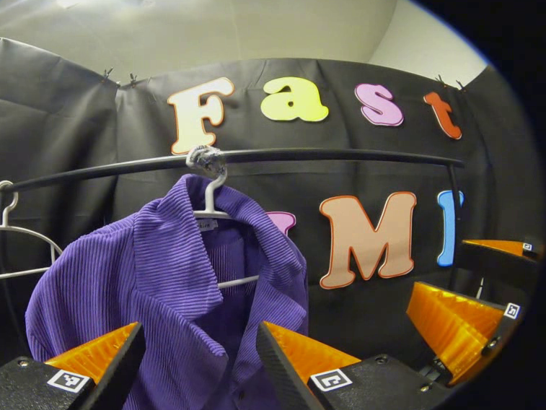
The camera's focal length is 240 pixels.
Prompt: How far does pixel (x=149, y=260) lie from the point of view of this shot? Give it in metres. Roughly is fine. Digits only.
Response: 0.17

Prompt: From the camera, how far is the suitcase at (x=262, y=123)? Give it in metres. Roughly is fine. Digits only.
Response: Not found

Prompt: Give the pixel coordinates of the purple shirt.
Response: (x=174, y=294)

